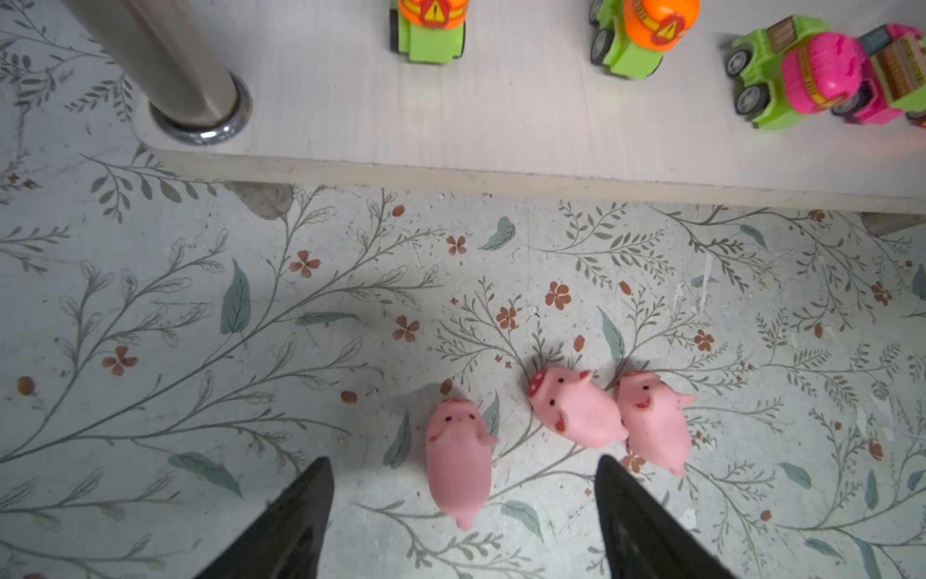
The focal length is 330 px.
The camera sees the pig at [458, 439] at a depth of 0.144 m.
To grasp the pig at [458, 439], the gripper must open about 0.030 m.
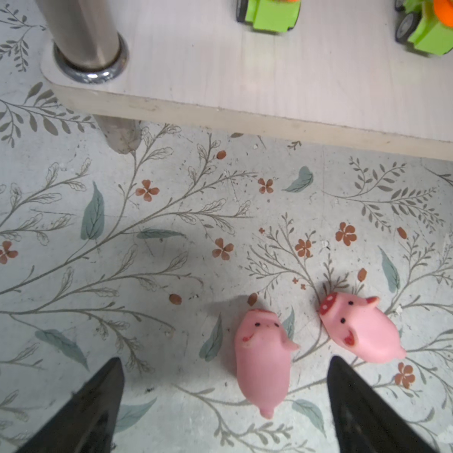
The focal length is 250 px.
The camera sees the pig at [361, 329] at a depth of 0.148 m.
